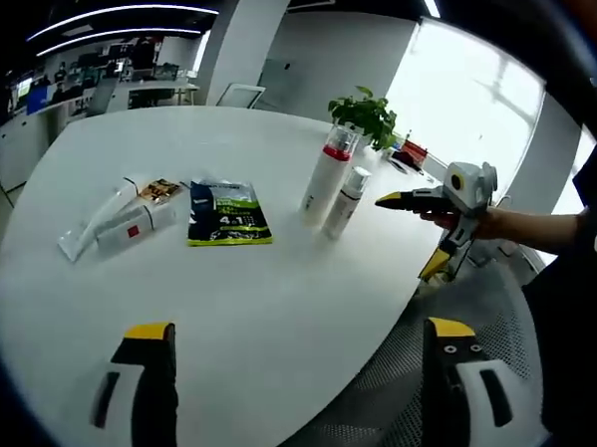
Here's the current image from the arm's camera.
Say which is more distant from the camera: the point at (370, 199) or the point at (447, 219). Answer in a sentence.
That's the point at (370, 199).
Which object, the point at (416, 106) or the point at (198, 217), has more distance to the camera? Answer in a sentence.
The point at (416, 106) is further away.
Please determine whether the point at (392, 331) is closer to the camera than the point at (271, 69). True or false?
True.
